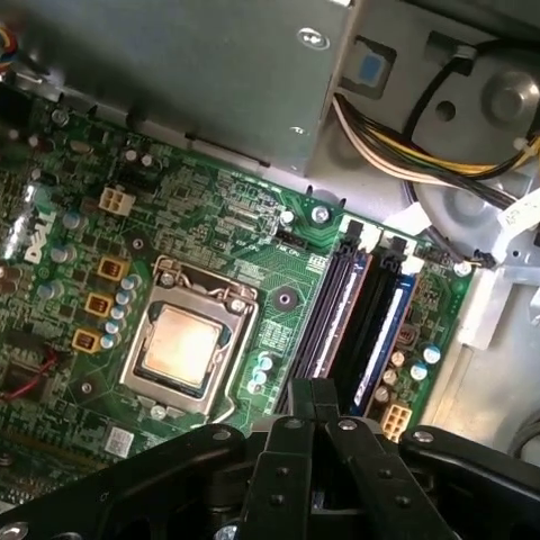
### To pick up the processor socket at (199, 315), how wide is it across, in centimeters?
Approximately 5.1 centimeters.

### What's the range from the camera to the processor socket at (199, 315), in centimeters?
Approximately 20.9 centimeters.

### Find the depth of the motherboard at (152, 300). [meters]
Approximately 0.210 meters.

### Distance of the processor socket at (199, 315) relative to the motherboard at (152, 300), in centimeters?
Approximately 2.3 centimeters.

